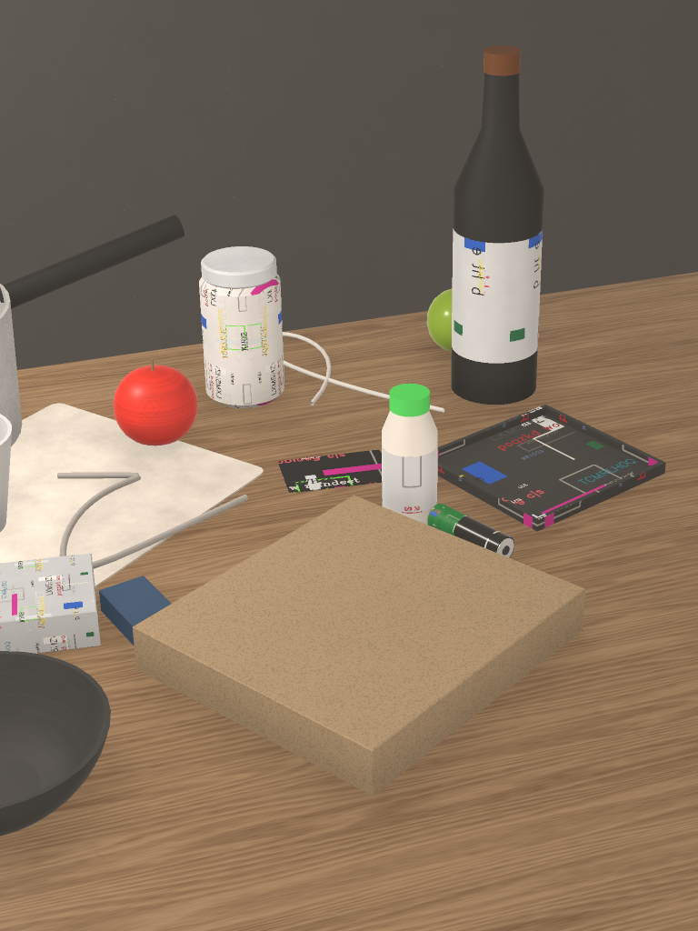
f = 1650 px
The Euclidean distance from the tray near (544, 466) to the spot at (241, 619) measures 35 centimeters.
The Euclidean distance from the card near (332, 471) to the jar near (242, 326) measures 16 centimeters.
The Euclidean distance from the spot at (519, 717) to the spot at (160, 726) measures 23 centimeters.
